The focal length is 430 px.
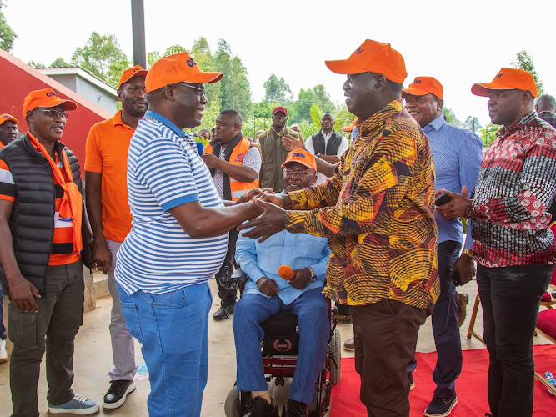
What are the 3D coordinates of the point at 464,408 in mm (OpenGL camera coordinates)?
(1353, -1447, -3121)

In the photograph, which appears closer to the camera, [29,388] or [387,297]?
[387,297]

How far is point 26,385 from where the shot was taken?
103 inches

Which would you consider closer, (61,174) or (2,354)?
(61,174)

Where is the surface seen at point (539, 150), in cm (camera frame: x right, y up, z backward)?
(139, 31, -229)

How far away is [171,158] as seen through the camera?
1.72 m

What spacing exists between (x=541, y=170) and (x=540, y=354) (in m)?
2.50

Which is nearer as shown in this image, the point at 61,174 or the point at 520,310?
the point at 520,310

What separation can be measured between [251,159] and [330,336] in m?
2.35

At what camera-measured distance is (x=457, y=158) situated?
9.83 ft

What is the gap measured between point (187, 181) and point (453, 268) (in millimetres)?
2056

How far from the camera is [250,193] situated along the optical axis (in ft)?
8.24

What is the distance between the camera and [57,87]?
19.5 feet

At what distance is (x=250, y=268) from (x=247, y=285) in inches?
5.1

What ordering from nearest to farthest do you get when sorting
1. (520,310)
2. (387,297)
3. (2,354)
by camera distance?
(387,297) → (520,310) → (2,354)

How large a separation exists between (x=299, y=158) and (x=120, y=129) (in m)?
1.37

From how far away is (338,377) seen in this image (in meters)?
3.44

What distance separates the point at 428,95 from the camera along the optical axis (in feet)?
10.1

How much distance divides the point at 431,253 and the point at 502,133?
3.69 ft

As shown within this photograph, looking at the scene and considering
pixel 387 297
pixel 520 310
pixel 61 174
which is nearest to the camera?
pixel 387 297

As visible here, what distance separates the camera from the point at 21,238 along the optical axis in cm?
256

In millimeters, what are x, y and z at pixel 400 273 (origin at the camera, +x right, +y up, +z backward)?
(547, -292, -1920)

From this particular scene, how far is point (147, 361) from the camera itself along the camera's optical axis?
6.47 ft
